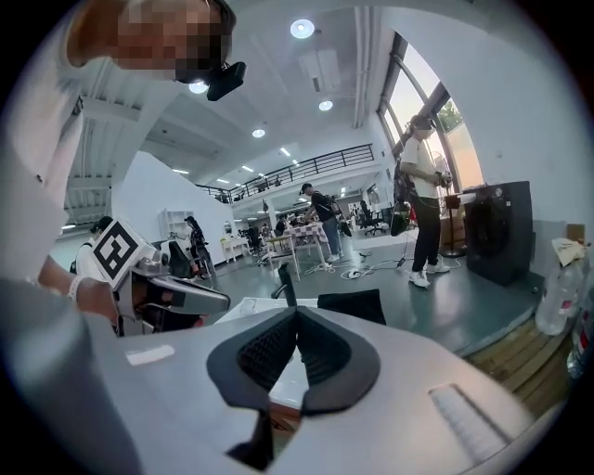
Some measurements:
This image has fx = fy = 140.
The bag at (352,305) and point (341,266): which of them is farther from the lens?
Point (341,266)
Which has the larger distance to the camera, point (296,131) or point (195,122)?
Point (296,131)
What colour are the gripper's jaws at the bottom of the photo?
The gripper's jaws are black.
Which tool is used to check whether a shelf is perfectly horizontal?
A spirit level
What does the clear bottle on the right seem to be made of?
Clear plastic
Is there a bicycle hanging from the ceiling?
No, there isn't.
